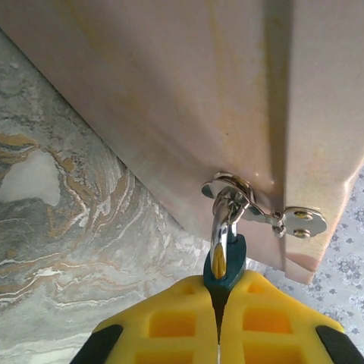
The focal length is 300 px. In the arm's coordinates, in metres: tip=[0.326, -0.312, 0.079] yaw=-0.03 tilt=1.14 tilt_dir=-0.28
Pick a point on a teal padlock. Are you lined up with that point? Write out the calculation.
Teal padlock: pixel (225, 267)
Spot straight below the gripper: (73, 231)
Gap right in the picture: about 0.000 m
Gap up in the picture: about 0.015 m (measured parallel to the ground, though from here the point appears below the landing spot)
Picture right, in the arm's axes = (cos(yaw), sin(yaw)) = (cos(-0.03), sin(-0.03)) = (1.000, -0.030)
Picture up, in the arm's axes = (-sin(yaw), cos(yaw)) = (0.030, 1.000)
Move = gap right * picture right + gap up * picture up = 0.000 * (1.000, -0.030) + 0.015 * (0.030, 1.000) = (0.000, 0.015) m
Goal = tip + move = (0.326, -0.312) + (0.000, 0.015) = (0.326, -0.297) m
Length of the move = sqrt(0.000^2 + 0.015^2) = 0.015 m
Lined up (within 0.02 m)? 0.015 < 0.02, so yes
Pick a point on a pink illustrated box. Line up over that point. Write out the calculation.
Pink illustrated box: pixel (196, 91)
Spot straight below the gripper: (73, 231)
Gap right in the picture: about 0.007 m
Gap up in the picture: about 0.061 m
Picture right, in the arm's axes = (cos(yaw), sin(yaw)) = (cos(-0.03), sin(-0.03)) = (1.000, -0.030)
Picture up, in the arm's axes = (-sin(yaw), cos(yaw)) = (0.030, 1.000)
Move = gap right * picture right + gap up * picture up = 0.007 * (1.000, -0.030) + 0.061 * (0.030, 1.000) = (0.009, 0.061) m
Goal = tip + move = (0.326, -0.312) + (0.009, 0.061) = (0.335, -0.251) m
Length of the move = sqrt(0.009^2 + 0.061^2) = 0.062 m
Already lined up (within 0.02 m)? 0.062 >= 0.02, so no
